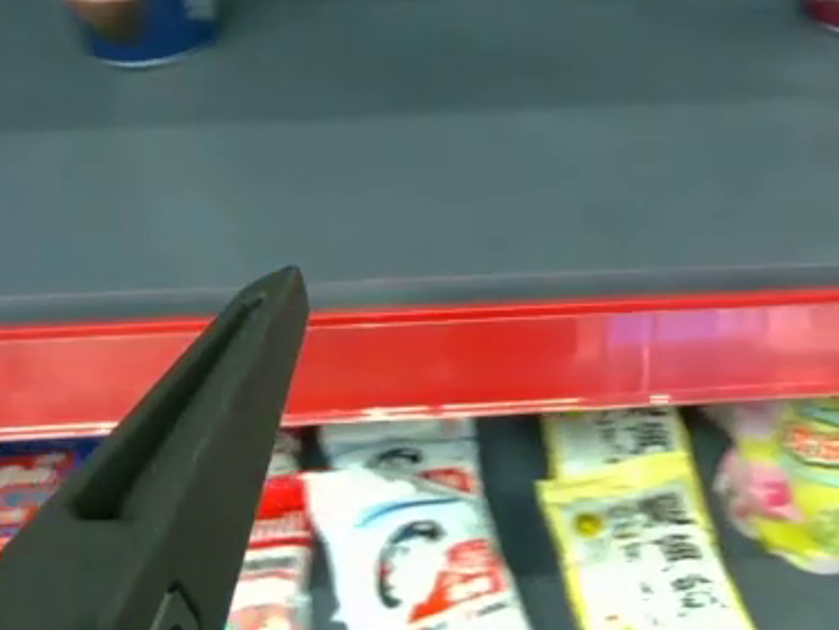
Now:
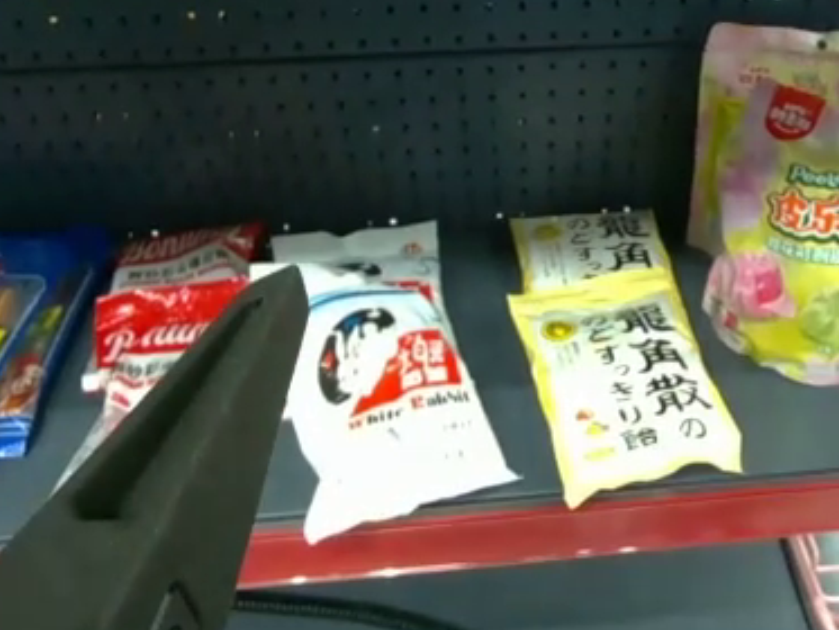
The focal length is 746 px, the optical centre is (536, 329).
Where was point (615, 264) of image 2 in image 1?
[636, 447]
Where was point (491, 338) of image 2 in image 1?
[525, 519]
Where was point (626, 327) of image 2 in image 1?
[647, 521]
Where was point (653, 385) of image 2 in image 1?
[675, 585]
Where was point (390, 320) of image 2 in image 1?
[438, 532]
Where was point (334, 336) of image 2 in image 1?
[386, 548]
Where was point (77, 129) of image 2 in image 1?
hidden
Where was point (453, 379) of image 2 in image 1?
[496, 588]
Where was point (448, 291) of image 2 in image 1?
[486, 474]
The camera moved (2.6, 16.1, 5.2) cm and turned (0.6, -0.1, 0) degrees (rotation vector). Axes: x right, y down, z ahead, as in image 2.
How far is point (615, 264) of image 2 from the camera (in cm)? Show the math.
In image 1: (636, 447)
Lens distortion: small
Without the rotation = (636, 447) rotated by (-0.6, 0.1, 0) degrees = (637, 455)
Shift in y = 455 - 264 = 191 px
Pixels from centre = 455 - 329 = 126 px
Depth = (focal length * move down - pixels from centre * move ahead) / shift = (746 * 16.1 - 126 * 5.2) / 191 = (12010.6 - 655.2) / 191 = 11355.4 / 191 = 59.5 cm
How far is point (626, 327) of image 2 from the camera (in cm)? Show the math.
In image 1: (647, 521)
Lens distortion: small
Without the rotation = (647, 521) rotated by (-0.6, 0.1, 0) degrees = (649, 529)
Shift in y = 529 - 327 = 202 px
Pixels from centre = 529 - 329 = 200 px
Depth = (focal length * move down - pixels from centre * move ahead) / shift = (746 * 16.1 - 200 * 5.2) / 202 = (12010.6 - 1040) / 202 = 10970.6 / 202 = 54.3 cm
